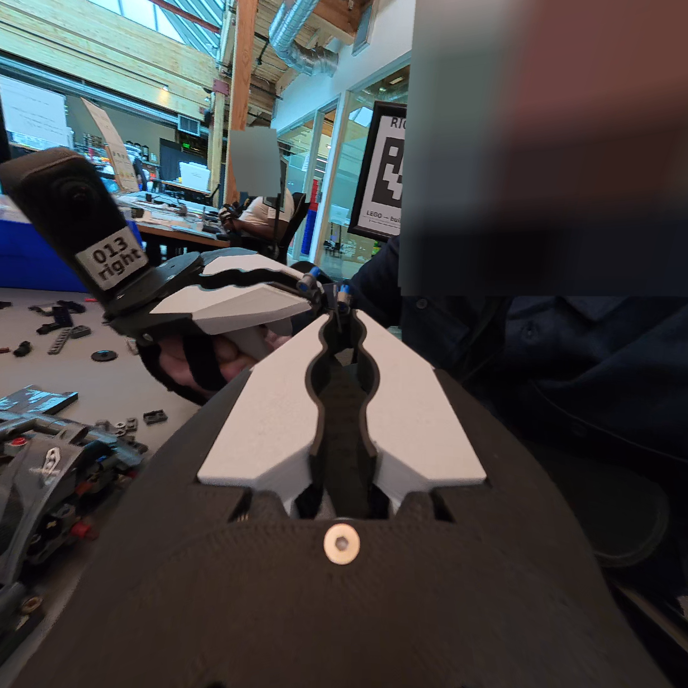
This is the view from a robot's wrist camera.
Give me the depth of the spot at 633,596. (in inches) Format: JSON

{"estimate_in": 6.6}

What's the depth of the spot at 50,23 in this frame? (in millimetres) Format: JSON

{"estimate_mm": 4506}

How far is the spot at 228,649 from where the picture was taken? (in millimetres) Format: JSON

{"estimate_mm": 39}

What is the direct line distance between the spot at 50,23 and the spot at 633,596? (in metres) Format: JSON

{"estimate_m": 8.243}

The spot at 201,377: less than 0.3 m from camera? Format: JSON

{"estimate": true}

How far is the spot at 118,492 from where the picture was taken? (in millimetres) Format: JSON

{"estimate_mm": 207}

